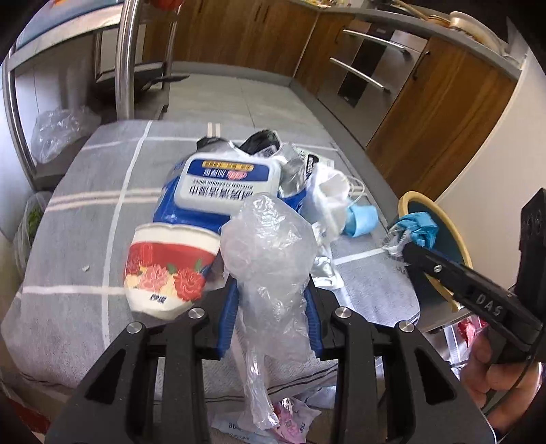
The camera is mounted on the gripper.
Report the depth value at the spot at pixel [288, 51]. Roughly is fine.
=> 1.20 meters
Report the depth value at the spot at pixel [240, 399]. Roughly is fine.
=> 0.14 meters
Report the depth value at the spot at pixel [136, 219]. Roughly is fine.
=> 0.20 meters
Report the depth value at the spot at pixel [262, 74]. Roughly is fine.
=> 1.34 meters
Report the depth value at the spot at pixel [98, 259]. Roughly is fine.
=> 0.16 meters
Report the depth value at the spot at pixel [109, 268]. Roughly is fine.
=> 0.16 meters
